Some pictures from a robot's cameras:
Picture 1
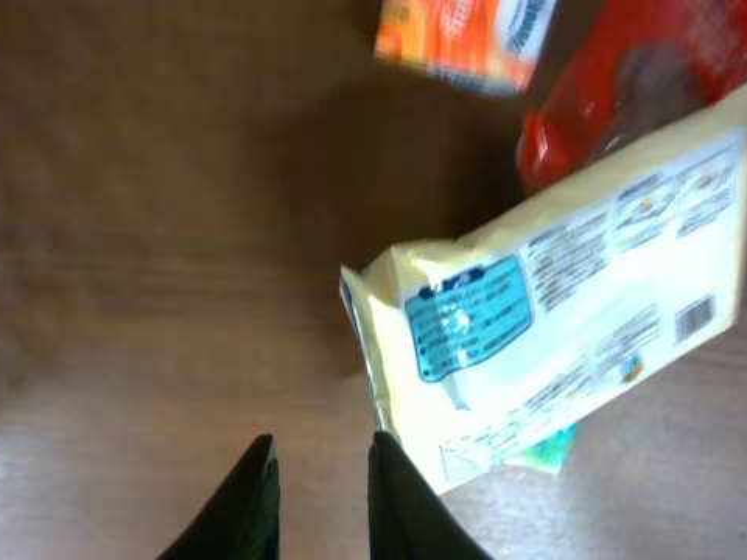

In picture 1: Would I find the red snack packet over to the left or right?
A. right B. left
A. right

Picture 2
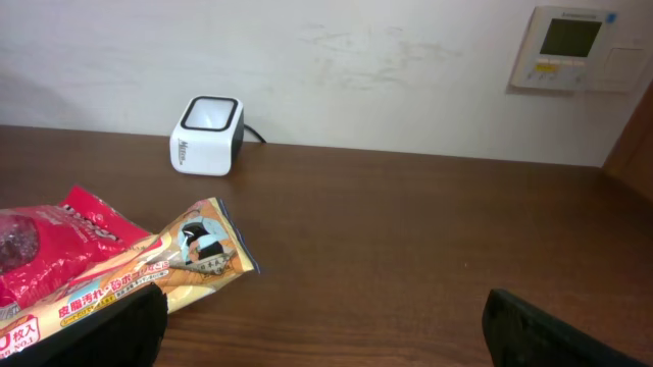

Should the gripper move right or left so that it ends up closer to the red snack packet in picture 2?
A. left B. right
A. left

